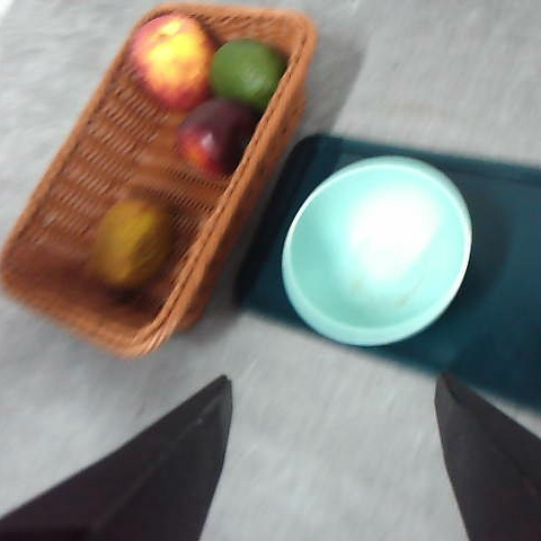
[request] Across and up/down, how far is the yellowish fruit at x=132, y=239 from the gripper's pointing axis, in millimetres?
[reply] Left: 154 mm, down: 49 mm.
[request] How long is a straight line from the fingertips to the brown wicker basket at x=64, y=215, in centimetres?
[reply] 41 cm.
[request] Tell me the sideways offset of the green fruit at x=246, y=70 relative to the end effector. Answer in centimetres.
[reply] Left: 7 cm.
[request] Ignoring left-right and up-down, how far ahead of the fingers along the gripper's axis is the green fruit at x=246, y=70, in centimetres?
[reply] 34 cm.
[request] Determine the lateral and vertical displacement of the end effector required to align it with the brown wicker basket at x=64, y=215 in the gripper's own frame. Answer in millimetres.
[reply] Left: 235 mm, down: 47 mm.
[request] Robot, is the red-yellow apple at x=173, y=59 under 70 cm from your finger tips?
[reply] Yep.
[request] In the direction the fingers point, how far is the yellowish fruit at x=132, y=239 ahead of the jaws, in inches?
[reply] 11 in.
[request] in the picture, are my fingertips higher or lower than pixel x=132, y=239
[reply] Lower.
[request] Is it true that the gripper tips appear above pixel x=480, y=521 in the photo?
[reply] Yep.
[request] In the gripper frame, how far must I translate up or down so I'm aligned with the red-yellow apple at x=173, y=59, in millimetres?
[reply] Up: 81 mm.
